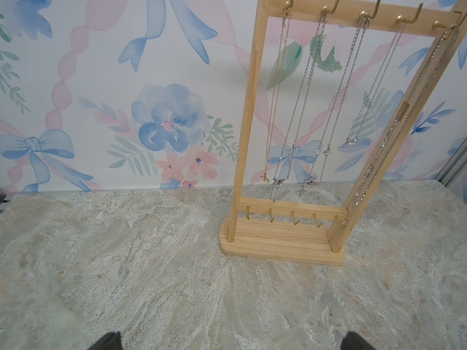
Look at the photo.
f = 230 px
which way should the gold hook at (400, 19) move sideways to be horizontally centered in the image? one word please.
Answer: left
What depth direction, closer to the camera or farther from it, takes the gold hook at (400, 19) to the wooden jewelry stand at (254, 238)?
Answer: farther
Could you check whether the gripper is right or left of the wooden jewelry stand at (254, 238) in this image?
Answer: left
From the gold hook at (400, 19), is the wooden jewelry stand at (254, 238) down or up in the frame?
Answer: down
